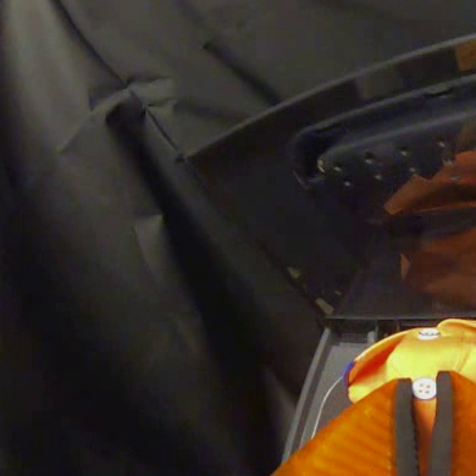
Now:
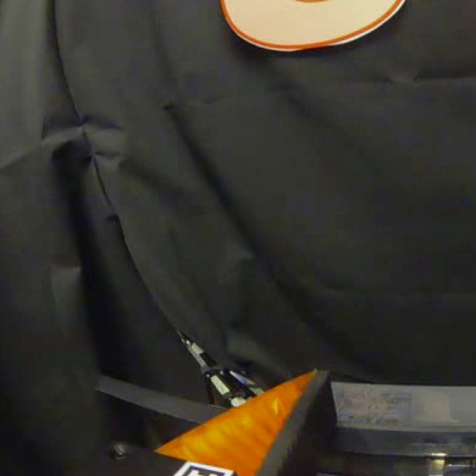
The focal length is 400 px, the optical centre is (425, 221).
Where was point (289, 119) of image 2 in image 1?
[320, 15]
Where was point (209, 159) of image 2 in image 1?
[259, 77]
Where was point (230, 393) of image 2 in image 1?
[335, 314]
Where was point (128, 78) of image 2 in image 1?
[158, 33]
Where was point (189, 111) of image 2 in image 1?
[226, 41]
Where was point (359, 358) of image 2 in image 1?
hidden
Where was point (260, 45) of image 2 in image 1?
out of view
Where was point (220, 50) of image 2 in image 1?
out of view
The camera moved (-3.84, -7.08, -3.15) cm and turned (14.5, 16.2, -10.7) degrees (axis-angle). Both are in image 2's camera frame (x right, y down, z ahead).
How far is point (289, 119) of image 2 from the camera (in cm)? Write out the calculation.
Same point in image 1: (320, 15)
Lens distortion: too large to triangulate
Depth by eye ≈ 50.6 cm
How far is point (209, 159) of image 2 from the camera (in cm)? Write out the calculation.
Same point in image 1: (259, 77)
Lens distortion: too large to triangulate
Depth by eye ≈ 55.7 cm
